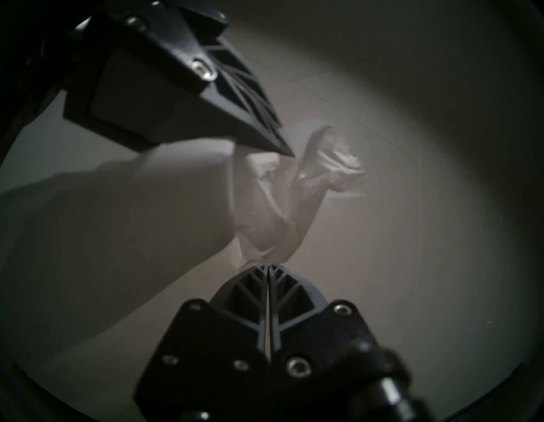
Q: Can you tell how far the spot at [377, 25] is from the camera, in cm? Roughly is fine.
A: 49 centimeters
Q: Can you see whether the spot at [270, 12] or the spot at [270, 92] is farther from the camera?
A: The spot at [270, 12]
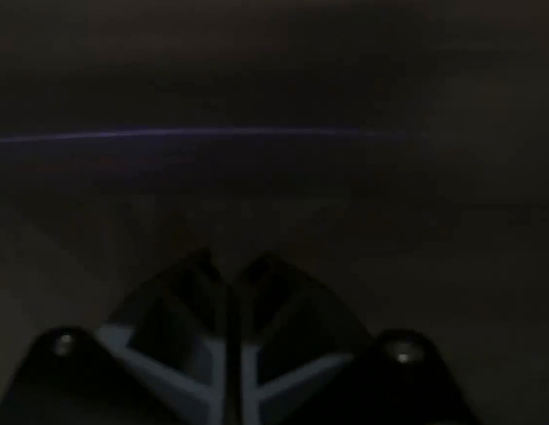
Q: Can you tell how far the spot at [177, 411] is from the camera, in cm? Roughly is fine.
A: 7 centimeters
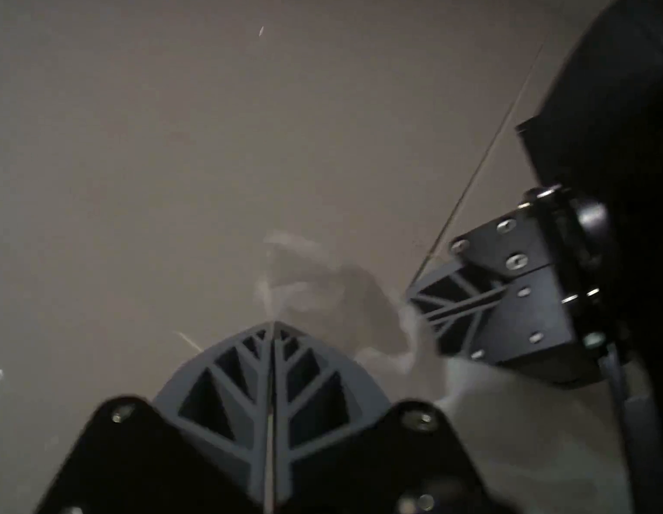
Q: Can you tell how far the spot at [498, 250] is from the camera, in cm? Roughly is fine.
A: 14 centimeters
